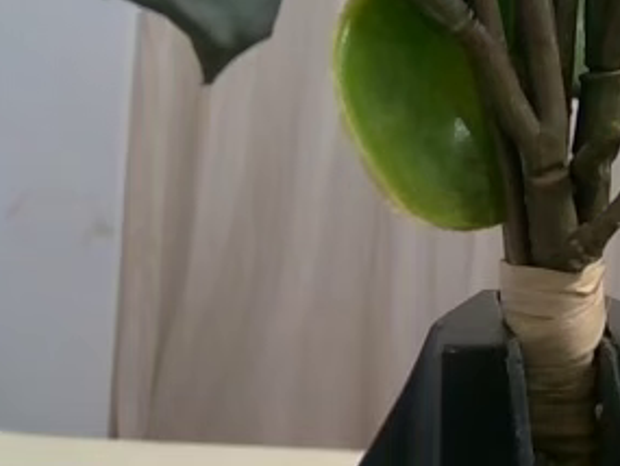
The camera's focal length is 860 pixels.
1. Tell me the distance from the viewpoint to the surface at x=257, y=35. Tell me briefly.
The camera is 8.0 cm from the surface at x=257, y=35.
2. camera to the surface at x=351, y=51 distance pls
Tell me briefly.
It's 8.4 cm away.
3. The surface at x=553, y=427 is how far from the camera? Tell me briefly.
That's 8.1 cm.
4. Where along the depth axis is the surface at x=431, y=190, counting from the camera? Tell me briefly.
7.8 cm or so.
